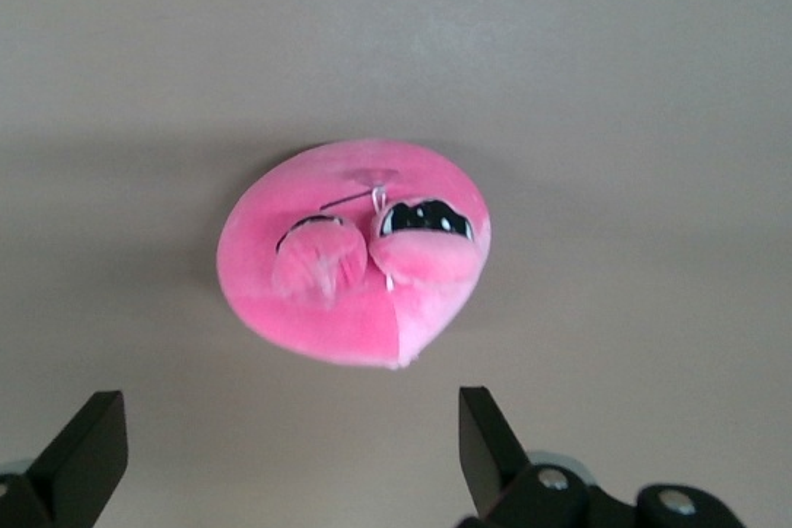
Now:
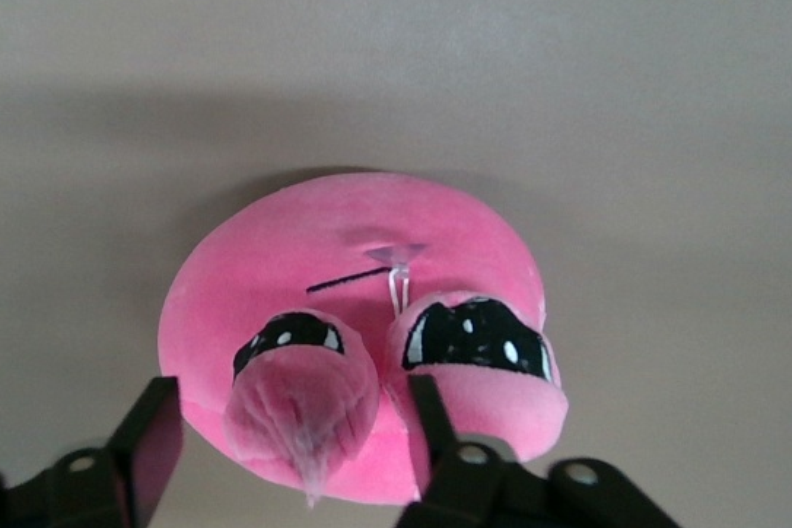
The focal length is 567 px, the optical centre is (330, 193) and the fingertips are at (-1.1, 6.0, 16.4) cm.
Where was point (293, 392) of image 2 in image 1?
[314, 242]
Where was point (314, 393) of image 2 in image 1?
[326, 240]
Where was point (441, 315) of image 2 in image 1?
[403, 209]
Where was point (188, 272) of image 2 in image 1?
[237, 210]
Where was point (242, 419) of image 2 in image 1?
[285, 269]
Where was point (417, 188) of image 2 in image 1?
[393, 146]
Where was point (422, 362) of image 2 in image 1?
[391, 232]
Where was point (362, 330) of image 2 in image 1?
[356, 223]
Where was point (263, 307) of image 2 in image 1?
[293, 224]
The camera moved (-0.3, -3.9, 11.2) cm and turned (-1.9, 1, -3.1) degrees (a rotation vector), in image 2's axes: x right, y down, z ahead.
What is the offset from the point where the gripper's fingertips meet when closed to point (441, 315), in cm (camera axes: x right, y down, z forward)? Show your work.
Same point in image 1: (403, 209)
Lens distortion: small
With the camera's turn undone = (403, 209) rotated by (1.9, -1, 3.1) degrees = (392, 194)
Parallax in y = 194 − 315 = -121 px
Pixels from centre = 194 − 193 = 1 px
Depth = (focal length × move down − pixels from centre × move ahead) / parallax = (567 × (-3.9) − 1 × 11.2) / (-121) = (-2211.3 − 11.2) / (-121) = -2222.5 / (-121) = 18.4 cm
Right of the camera = (x − centre x) × depth / focal length = (441 − 330) × 18.4 / 567 = 3.6 cm
Down from the camera = (y − centre y) × depth / focal length = (315 − 193) × 18.4 / 567 = 4.0 cm
From the fingertips = (right, down, depth) − fingertips = (3.6, 4.0, 18.4) − (-1.1, 6.0, 16.4) = (4.7, -2.0, 2.0) cm
Between the fingers? no
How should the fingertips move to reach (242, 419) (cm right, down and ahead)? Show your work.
Same point in image 1: (285, 269)
Lens distortion: small
With the camera's turn undone = (285, 269) rotated by (1.9, -1, 3.1) degrees = (272, 247)
Parallax in y = 247 − 419 = -172 px
Pixels from centre = 247 − 193 = 54 px
Depth = (focal length × move down − pixels from centre × move ahead) / parallax = (567 × (-3.9) − 54 × 11.2) / (-172) = (-2211.3 − 604.8) / (-172) = -2816.1 / (-172) = 16.4 cm
Right of the camera = (x − centre x) × depth / focal length = (242 − 330) × 16.4 / 567 = -2.5 cm
Down from the camera = (y − centre y) × depth / focal length = (419 − 193) × 16.4 / 567 = 6.5 cm
From the fingertips = (right, down, depth) − fingertips = (-2.5, 6.5, 16.4) − (-1.1, 6.0, 16.4) = (-1.4, 0.5, 0.0) cm
Between the fingers? yes
